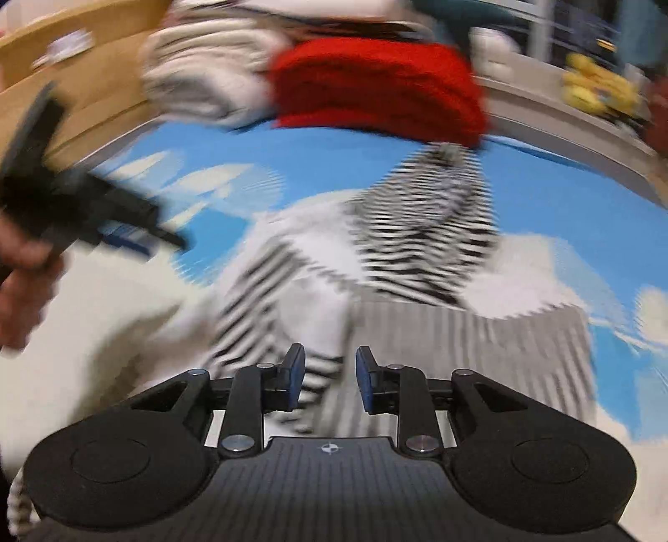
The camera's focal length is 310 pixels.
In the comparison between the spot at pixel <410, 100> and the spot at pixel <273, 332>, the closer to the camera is the spot at pixel <273, 332>.
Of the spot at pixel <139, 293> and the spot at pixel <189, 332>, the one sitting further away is the spot at pixel <139, 293>.
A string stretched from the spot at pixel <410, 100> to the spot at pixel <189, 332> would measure 65.2 centimeters.
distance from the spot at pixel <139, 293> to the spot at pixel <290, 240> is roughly 22.3 centimeters
